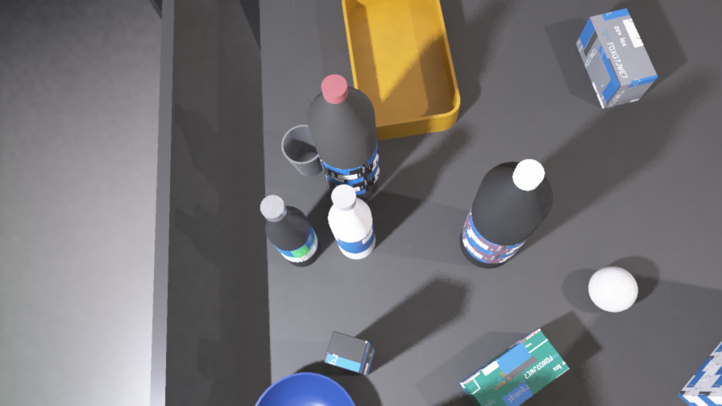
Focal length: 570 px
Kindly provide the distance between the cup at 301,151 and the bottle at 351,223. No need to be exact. Approximately 25 cm.
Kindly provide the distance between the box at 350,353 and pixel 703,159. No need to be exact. Approximately 67 cm.
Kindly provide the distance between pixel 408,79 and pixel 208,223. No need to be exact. Approximately 43 cm.
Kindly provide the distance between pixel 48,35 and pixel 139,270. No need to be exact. Approximately 96 cm.
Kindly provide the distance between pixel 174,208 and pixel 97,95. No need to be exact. Approximately 133 cm.
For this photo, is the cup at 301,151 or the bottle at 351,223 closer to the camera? The bottle.
